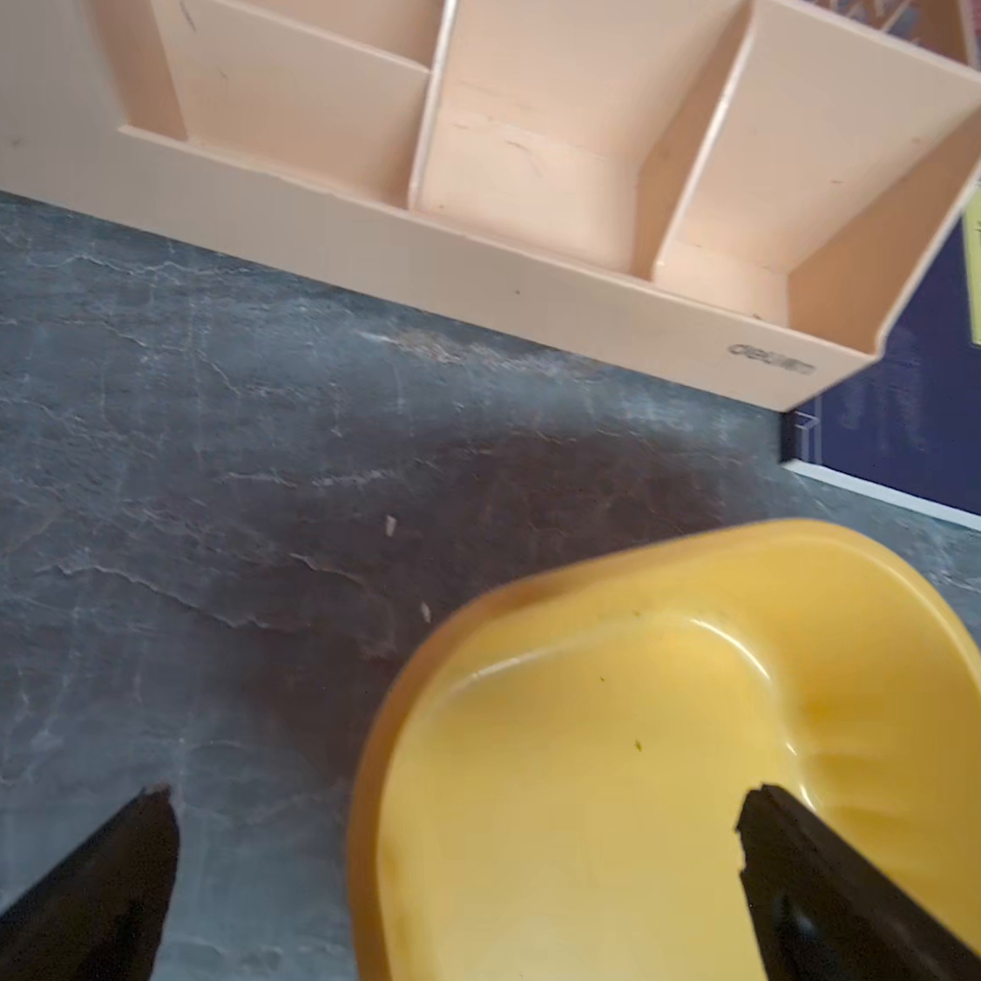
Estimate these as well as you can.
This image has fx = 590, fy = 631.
distance from camera to the tall beige file organizer near (x=531, y=148): 21.1 cm
required lateral move for the tall beige file organizer near (x=531, y=148): right
up/down move to align with the tall beige file organizer near (x=531, y=148) (tool frame): up by 9.4 cm
